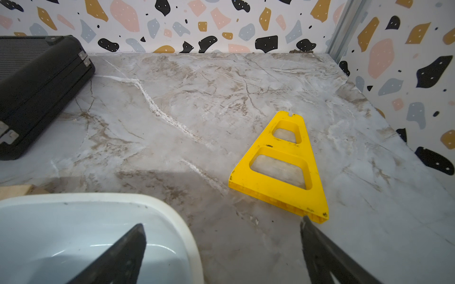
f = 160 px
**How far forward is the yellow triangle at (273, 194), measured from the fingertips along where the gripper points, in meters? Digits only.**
0.055

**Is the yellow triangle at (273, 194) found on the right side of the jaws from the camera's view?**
Yep.

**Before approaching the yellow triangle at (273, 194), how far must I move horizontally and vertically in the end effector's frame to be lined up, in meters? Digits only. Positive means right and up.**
(0.046, -0.025)

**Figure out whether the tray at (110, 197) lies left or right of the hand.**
left

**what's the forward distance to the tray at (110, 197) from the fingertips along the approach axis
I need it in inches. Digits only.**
0.4

